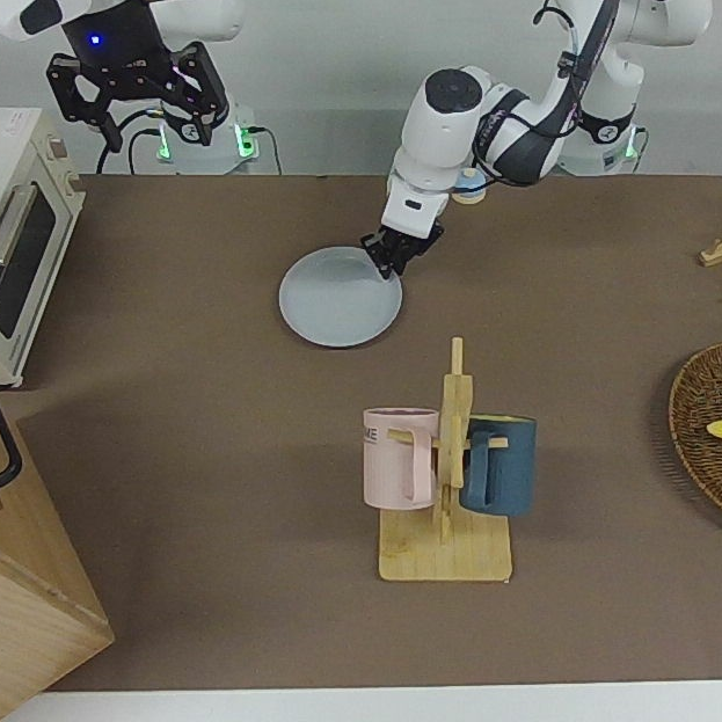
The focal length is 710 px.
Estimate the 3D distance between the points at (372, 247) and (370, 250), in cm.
0.7
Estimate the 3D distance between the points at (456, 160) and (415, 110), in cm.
8.1
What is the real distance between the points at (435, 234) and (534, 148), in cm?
23.7
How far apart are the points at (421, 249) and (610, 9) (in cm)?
42.2
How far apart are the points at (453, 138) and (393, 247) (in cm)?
23.6
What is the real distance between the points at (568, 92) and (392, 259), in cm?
34.4
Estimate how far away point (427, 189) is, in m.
0.913
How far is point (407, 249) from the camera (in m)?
1.065
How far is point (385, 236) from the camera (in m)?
1.009
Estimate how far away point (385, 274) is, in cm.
109.5
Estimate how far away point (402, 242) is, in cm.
102.3
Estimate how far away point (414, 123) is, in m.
0.851
